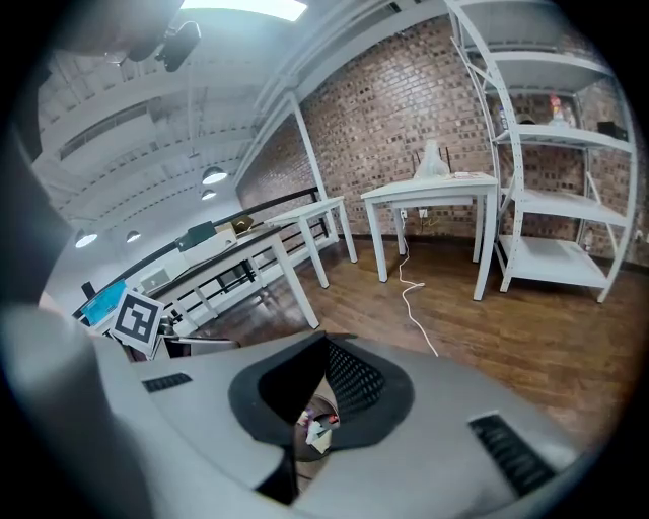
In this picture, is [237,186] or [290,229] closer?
[290,229]

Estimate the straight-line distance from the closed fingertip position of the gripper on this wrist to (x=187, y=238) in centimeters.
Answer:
79.5

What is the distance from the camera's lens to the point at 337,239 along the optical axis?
8.273ft

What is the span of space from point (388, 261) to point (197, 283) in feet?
5.134

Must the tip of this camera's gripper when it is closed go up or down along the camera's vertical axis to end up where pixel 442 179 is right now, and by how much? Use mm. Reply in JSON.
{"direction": "up", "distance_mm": 483}

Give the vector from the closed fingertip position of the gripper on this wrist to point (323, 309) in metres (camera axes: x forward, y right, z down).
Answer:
(1.094, -0.013, 0.367)

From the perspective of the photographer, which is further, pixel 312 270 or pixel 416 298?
pixel 312 270

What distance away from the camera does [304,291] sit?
152.6 centimetres

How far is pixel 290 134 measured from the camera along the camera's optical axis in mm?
2229

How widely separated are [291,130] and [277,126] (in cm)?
48.5

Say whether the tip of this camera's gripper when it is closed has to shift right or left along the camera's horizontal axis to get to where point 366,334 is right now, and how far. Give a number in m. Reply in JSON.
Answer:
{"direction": "right", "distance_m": 0.256}

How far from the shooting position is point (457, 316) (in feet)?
2.384

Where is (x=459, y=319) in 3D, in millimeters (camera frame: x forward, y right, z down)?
(702, 789, 369)

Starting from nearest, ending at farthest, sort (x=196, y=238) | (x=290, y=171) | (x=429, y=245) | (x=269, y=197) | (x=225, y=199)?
(x=196, y=238) → (x=429, y=245) → (x=290, y=171) → (x=269, y=197) → (x=225, y=199)

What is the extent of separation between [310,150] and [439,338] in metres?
2.527

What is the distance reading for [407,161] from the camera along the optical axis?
1335mm

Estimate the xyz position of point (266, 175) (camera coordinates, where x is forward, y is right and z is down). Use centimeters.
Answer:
(344.2, -151.2, -205.5)

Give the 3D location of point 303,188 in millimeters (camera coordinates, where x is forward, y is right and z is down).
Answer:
(2690, -423, -1295)

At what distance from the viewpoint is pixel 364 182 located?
1.816 m

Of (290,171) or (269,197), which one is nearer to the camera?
(290,171)

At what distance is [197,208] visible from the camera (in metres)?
4.163

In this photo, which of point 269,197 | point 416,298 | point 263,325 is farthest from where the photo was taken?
point 269,197

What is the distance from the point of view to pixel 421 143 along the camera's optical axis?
1142 millimetres

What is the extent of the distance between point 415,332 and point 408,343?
0.263ft

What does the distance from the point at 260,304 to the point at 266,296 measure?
0.454 feet

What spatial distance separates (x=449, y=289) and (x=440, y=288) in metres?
0.067

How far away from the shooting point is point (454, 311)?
76.4 cm
